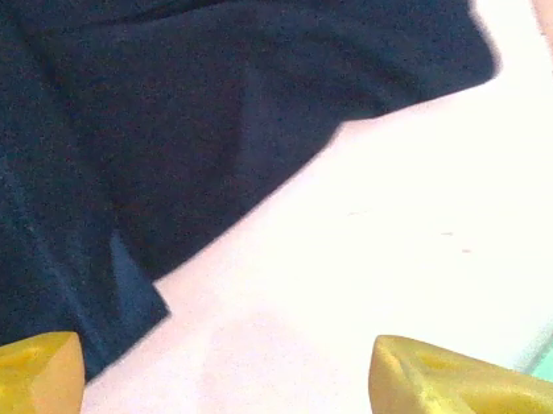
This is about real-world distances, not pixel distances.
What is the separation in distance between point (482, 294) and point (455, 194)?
59 millimetres

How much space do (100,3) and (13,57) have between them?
0.104ft

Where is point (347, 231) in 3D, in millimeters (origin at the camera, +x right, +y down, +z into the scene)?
(31, 10, 232)

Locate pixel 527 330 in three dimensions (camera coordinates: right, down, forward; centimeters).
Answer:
(14.2, 7.0, 31.6)

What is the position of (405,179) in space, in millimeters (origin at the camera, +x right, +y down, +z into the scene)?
(60, -13, 250)

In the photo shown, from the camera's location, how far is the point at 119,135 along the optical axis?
6.26 inches

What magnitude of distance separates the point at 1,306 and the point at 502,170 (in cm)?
25.3

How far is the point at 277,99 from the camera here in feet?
0.625

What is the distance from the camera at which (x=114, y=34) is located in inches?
6.08

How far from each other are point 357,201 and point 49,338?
0.550 ft

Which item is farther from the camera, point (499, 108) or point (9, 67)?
point (499, 108)

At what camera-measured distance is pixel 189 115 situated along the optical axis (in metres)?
0.172

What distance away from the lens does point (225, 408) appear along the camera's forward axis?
204 millimetres

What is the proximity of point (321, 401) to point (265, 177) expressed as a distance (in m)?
0.105

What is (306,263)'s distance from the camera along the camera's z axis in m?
0.221

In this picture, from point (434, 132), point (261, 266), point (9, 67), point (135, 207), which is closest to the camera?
point (9, 67)

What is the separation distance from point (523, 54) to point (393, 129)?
4.27 inches

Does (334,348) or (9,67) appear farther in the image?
(334,348)

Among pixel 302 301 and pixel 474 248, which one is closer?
pixel 302 301

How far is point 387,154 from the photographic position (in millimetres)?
242

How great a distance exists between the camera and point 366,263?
0.240 metres

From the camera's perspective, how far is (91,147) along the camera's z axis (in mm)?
155

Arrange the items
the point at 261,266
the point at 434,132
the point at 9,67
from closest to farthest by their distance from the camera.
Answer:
the point at 9,67, the point at 261,266, the point at 434,132
